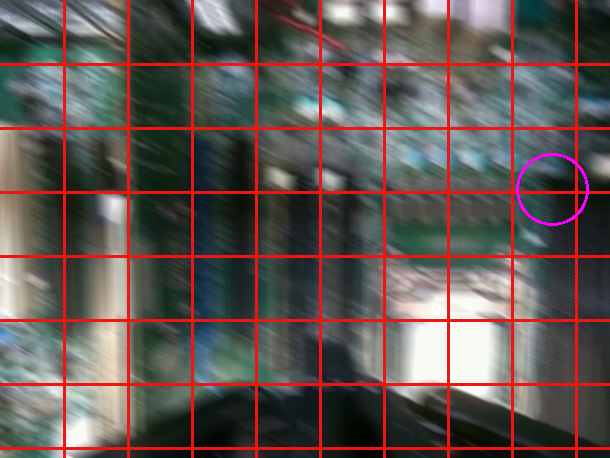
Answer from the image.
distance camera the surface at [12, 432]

19.7 cm

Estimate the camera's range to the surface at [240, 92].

18.4 cm

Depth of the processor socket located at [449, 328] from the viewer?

18.7 cm

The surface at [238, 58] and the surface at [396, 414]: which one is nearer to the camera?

The surface at [396, 414]

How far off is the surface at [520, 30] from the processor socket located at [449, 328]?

13.7 cm

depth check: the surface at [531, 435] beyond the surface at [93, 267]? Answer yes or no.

No

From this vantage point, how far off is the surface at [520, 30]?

18.1 cm

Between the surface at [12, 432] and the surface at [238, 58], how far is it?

20.9 cm

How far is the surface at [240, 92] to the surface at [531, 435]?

16.2 cm

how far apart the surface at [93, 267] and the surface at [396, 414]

9.3 cm

